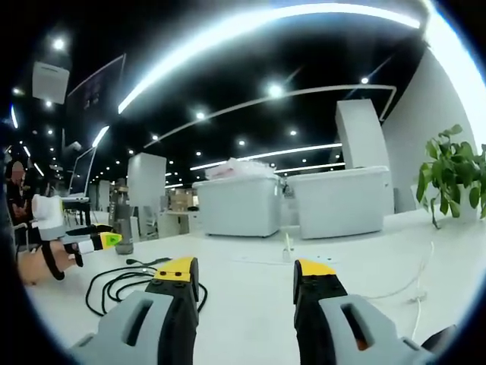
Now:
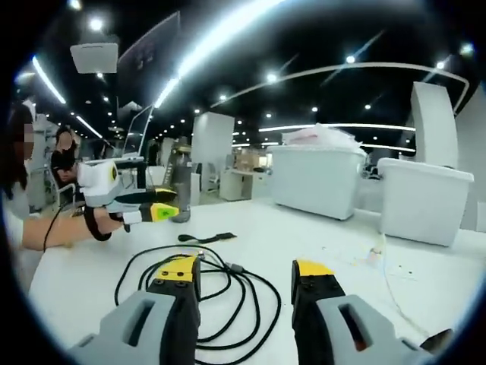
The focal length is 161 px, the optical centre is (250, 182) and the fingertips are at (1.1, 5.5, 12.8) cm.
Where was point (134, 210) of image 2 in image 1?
[86, 239]
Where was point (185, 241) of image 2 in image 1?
[132, 264]
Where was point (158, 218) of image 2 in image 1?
[107, 245]
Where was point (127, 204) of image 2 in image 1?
[79, 236]
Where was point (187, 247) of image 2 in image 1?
[135, 268]
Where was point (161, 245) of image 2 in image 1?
[113, 269]
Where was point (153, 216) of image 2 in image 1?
[102, 243]
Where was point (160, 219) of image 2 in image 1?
[108, 246]
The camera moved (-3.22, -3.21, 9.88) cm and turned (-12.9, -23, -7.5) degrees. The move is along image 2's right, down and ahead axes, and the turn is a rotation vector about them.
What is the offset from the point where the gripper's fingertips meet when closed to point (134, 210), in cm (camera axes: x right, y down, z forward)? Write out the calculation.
In image 1: (86, 239)
Lens distortion: too large to triangulate
Estimated depth: about 20.8 cm
Right of the camera: about -18.8 cm
Down from the camera: about 4.4 cm
Offset = (right, down, depth) - fingertips = (-18.8, 4.4, 20.8) - (1.1, 5.5, 12.8) = (-19.9, -1.1, 8.0) cm
Between the fingers? no
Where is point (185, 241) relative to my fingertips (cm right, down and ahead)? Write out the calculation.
In image 1: (132, 264)
Lens distortion: too large to triangulate
Estimated depth: about 30.1 cm
Right of the camera: about -13.5 cm
Down from the camera: about 12.2 cm
Offset = (right, down, depth) - fingertips = (-13.5, 12.2, 30.1) - (1.1, 5.5, 12.8) = (-14.6, 6.7, 17.3) cm
Between the fingers? no
